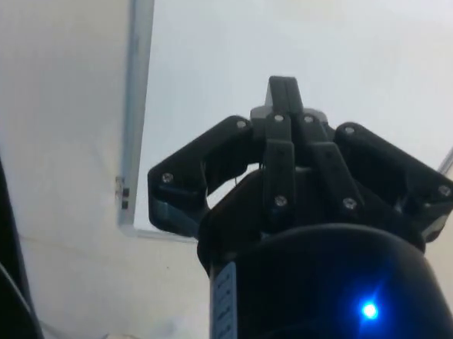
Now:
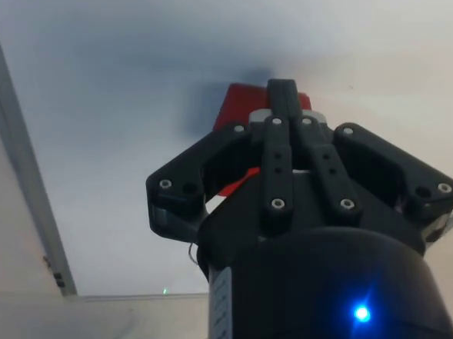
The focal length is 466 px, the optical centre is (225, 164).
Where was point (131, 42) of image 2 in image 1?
out of view
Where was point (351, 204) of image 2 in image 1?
moved
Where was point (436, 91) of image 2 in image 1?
[429, 9]
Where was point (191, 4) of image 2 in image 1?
out of view
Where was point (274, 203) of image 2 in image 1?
moved
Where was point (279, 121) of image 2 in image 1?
moved
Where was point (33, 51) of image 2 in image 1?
out of view
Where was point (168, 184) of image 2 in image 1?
moved
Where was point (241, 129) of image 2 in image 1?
moved
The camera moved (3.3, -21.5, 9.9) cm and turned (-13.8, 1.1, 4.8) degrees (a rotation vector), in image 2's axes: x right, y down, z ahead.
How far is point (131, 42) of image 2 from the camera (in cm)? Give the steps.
Match in image 1: out of view, so can't triangulate
Depth by eye ≈ 24.9 cm
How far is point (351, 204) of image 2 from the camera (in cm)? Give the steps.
Match in image 1: it moved, so can't triangulate
Depth by eye ≈ 13.7 cm
